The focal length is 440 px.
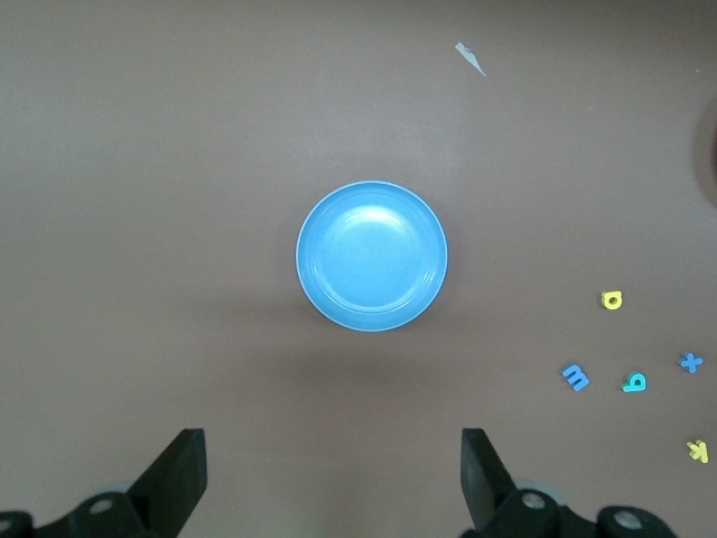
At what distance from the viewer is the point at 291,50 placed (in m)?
0.55

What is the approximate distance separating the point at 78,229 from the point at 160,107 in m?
0.20

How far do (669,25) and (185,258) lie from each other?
27.46 inches

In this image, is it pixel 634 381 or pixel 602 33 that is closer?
pixel 602 33

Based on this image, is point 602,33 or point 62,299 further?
point 62,299

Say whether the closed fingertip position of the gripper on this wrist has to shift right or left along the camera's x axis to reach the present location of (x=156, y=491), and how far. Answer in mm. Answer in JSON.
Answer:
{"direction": "left", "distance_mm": 44}

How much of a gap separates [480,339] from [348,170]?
11.50 inches

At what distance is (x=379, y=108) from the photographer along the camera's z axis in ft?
1.84

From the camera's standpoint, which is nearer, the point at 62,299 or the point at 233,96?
the point at 233,96

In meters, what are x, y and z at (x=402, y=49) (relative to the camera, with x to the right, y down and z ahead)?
(0.052, -0.286, 0.552)

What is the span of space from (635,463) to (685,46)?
57.5 cm

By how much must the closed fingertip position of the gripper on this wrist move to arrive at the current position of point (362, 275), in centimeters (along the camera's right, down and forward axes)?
(1.1, -6.1, 41.9)

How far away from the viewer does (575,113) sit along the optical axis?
0.56 meters

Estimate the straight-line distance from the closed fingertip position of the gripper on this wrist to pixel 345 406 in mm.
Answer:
470

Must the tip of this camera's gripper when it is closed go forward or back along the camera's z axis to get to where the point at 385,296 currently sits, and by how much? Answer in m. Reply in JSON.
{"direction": "forward", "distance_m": 0.422}

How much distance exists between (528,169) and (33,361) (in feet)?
2.41

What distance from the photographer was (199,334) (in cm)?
60.3

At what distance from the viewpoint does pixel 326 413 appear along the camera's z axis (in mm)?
618

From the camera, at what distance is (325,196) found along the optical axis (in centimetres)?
57.8

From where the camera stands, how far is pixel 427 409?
0.62 metres

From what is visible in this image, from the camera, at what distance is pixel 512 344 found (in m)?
0.61

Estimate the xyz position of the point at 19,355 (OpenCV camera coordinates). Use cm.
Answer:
(-48.2, 11.5, 60.6)

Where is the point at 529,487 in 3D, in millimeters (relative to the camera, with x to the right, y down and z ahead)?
(247, 314, 635)

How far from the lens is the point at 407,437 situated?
62.4 cm

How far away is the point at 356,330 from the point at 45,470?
0.51m
